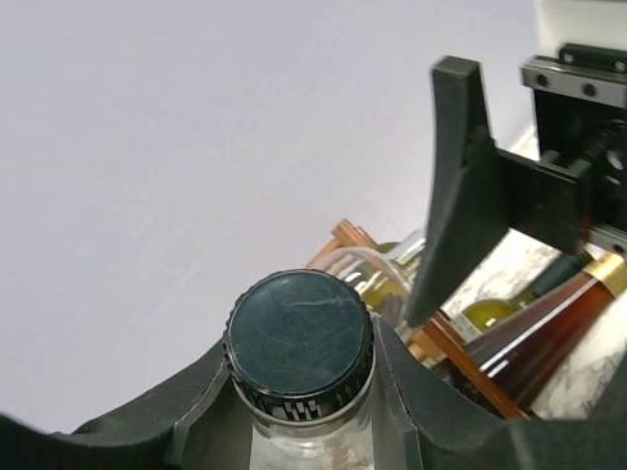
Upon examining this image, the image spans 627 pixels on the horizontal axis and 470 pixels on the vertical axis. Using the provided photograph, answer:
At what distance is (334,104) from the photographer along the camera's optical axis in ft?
1.944

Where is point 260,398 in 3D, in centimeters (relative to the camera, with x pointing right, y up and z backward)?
(-1.1, -3.3, -10.1)

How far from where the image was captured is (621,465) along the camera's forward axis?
0.099ft

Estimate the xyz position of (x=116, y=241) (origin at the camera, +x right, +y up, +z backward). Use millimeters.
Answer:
(-213, -8, -551)

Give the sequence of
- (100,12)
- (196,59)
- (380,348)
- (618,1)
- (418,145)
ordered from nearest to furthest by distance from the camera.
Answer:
(380,348), (618,1), (100,12), (196,59), (418,145)

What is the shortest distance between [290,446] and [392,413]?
0.159ft

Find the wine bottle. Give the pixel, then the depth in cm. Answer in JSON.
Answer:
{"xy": [300, 342], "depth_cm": 10.3}

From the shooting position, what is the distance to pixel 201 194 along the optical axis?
0.570 metres

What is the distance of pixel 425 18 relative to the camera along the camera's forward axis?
0.599m

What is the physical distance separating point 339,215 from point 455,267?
40.7 centimetres

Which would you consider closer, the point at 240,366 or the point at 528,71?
the point at 240,366

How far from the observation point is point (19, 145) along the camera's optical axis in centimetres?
48.8

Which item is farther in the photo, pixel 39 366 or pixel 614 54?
pixel 39 366

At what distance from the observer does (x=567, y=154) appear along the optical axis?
8.49 inches

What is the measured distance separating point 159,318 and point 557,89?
0.518 metres

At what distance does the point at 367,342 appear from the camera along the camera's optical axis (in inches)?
4.02

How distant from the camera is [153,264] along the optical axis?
1.888ft

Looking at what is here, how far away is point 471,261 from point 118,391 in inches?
20.23
